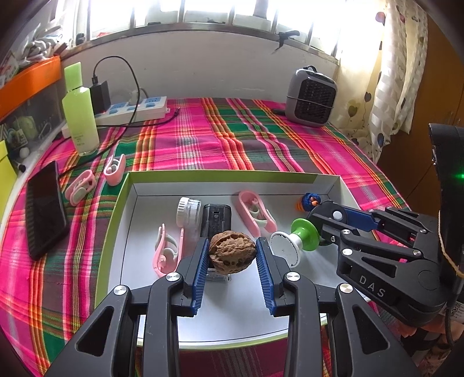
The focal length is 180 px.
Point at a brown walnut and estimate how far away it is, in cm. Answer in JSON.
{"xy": [232, 251], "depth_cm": 10.3}
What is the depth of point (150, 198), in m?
0.177
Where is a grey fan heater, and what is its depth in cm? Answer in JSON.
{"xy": [312, 99], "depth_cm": 32.2}
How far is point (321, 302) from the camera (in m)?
0.063
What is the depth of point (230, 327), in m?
0.109
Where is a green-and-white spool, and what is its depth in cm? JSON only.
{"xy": [293, 239], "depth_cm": 13.2}
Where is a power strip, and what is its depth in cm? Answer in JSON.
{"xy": [150, 111], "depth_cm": 29.1}
